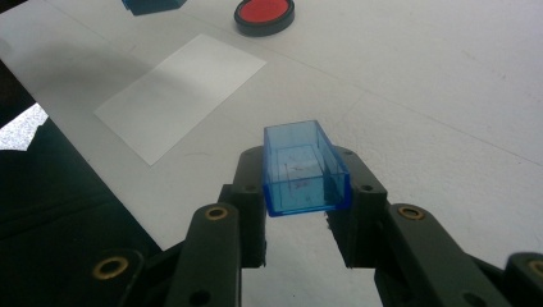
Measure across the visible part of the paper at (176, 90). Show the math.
True size ≈ 14.6 cm
Edges: (123, 138), (228, 44)
Apparent size = √((228 − 123)² + (138 − 44)²) = 141 px
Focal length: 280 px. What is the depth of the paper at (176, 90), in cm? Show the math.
Distance = focal length × true size / apparent size = 280 × 14.6 / 141 = 29.0 cm
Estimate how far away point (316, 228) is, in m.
0.18
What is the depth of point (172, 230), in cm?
19.6
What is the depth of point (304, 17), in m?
0.31
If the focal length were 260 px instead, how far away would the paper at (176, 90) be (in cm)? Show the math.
Distance = focal length × true size / apparent size = 260 × 14.6 / 141 = 26.9 cm
